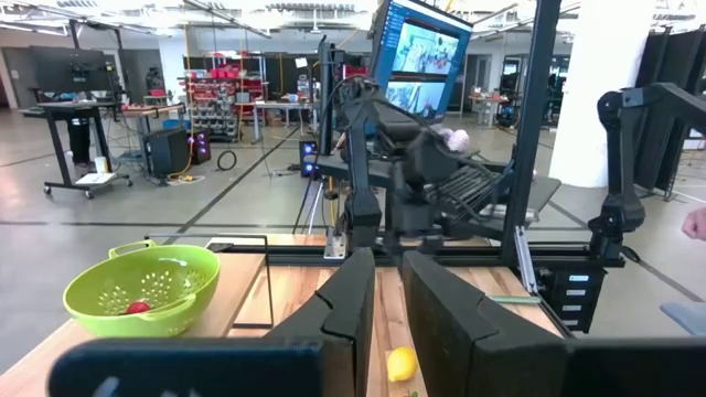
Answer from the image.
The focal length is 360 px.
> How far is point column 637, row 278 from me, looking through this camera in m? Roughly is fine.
Approx. 2.1m.
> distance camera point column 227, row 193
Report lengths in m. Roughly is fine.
Approx. 3.2m.
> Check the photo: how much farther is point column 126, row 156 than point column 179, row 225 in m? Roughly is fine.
Approx. 1.2m.
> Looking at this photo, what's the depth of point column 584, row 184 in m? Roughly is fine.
Approx. 3.4m.
